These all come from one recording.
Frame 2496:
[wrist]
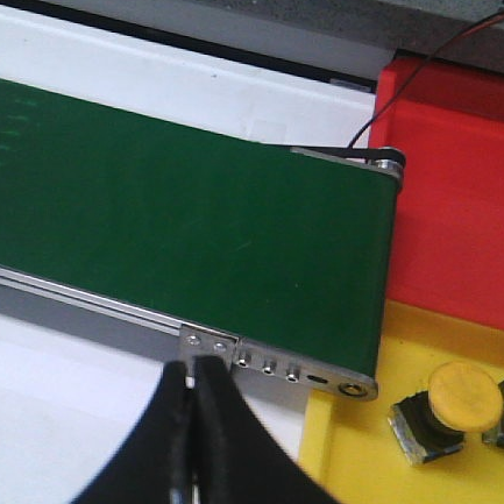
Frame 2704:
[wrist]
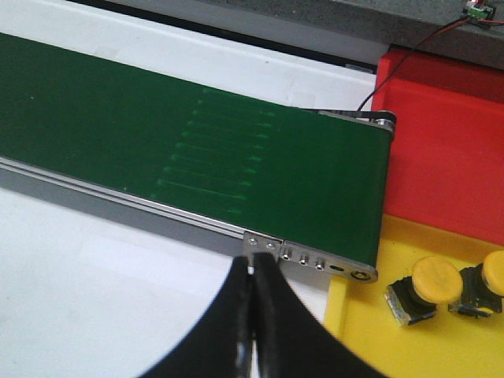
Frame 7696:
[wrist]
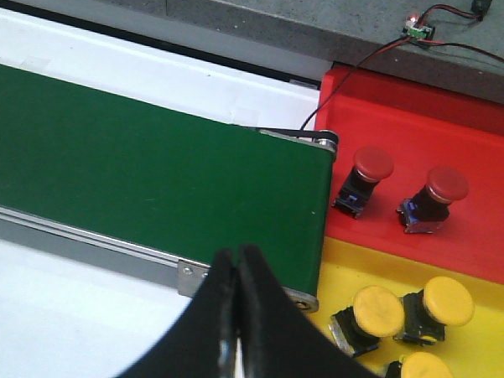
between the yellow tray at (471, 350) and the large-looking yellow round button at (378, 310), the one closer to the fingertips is the large-looking yellow round button.
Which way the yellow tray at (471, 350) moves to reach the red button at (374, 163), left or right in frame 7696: left.
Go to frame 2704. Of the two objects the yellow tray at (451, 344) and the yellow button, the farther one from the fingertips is the yellow tray.
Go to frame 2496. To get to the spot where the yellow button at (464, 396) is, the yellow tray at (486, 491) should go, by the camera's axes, 3.4 cm to the left, 6.9 cm up and 4.4 cm back.
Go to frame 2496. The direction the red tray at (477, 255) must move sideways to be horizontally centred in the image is left.
